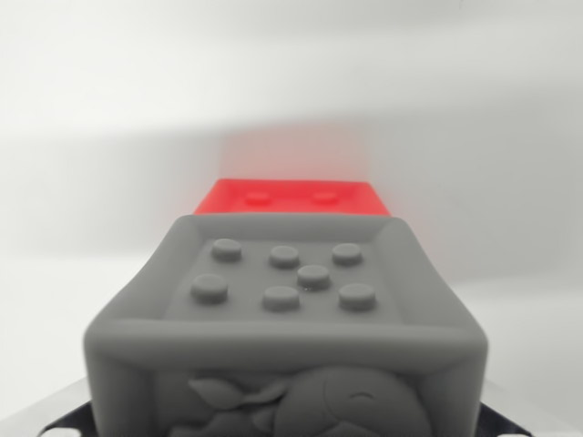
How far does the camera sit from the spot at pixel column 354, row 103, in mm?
around 154 mm
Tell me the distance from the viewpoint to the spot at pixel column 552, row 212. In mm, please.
around 165 mm
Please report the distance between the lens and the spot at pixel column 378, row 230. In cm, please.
around 10.3 cm
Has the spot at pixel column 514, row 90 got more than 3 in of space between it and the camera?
yep
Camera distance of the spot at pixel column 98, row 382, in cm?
around 6.7 cm
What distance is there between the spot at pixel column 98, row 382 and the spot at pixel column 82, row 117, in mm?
around 116 mm
